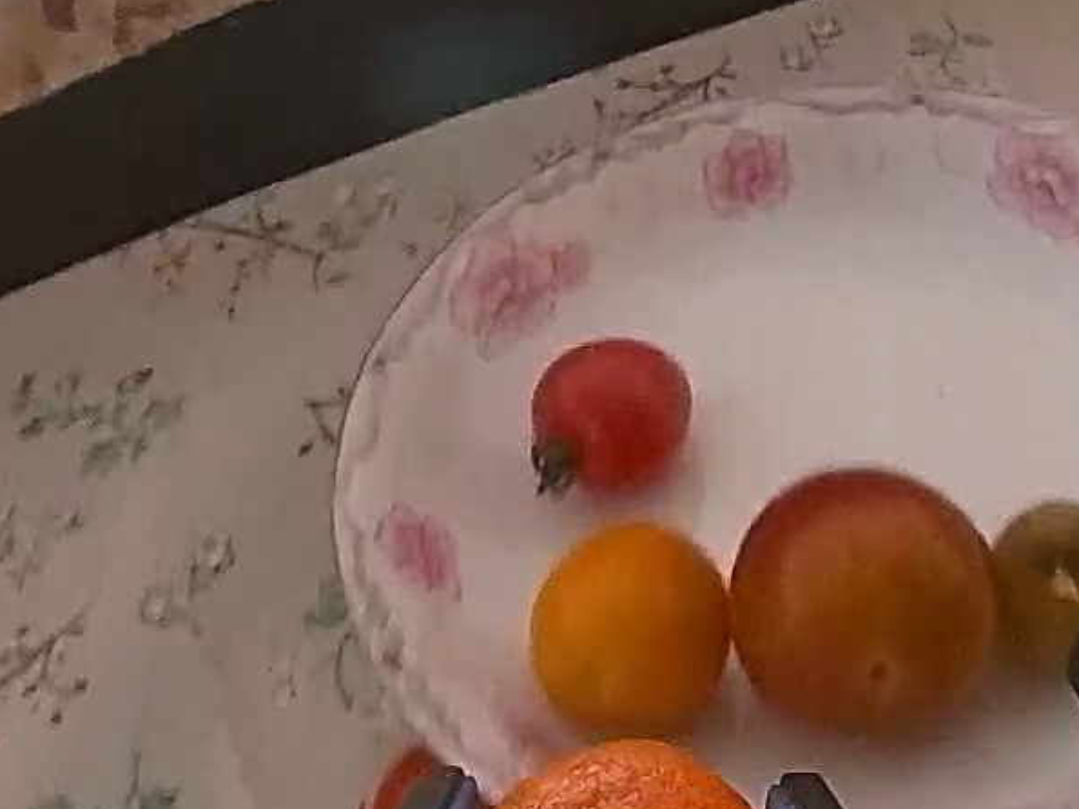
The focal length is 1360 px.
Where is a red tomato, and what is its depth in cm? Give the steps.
Location: (613, 412)
Edges: (530, 416), (691, 416)
Apparent size = 691 - 530 = 161 px
Actual size ≈ 3.0 cm
Depth = focal length · actual size / apparent size = 1360 · 3.0 / 161 = 25.3 cm
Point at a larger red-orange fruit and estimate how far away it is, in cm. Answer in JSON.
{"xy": [864, 597], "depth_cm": 19.8}
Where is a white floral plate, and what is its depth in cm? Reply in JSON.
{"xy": [927, 213], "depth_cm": 28.4}
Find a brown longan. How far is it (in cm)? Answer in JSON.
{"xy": [1054, 552], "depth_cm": 21.0}
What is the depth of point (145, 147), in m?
0.325
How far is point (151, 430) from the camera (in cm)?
29.9
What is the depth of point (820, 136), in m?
0.288
